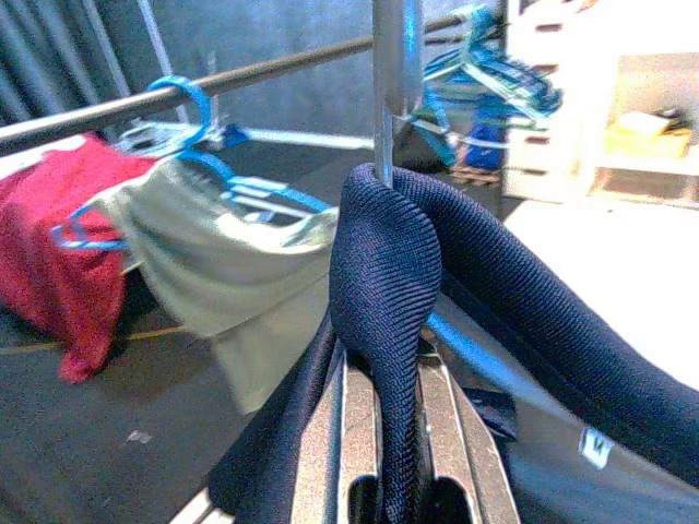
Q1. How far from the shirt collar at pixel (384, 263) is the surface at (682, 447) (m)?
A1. About 0.08m

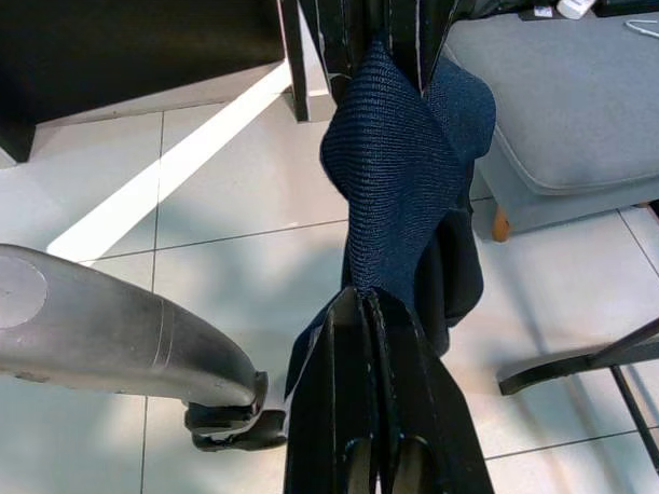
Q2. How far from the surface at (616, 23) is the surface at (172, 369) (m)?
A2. About 0.96m

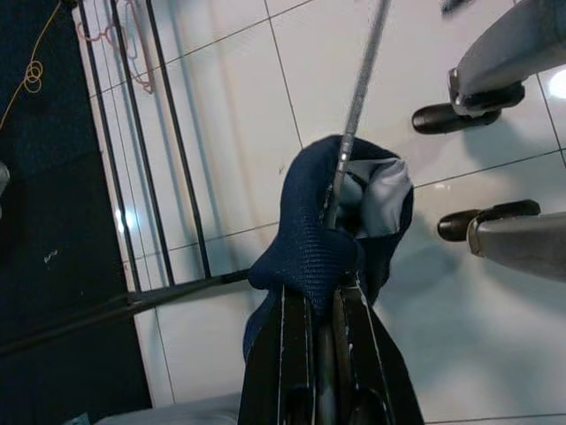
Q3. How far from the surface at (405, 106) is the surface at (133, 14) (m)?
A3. About 0.83m

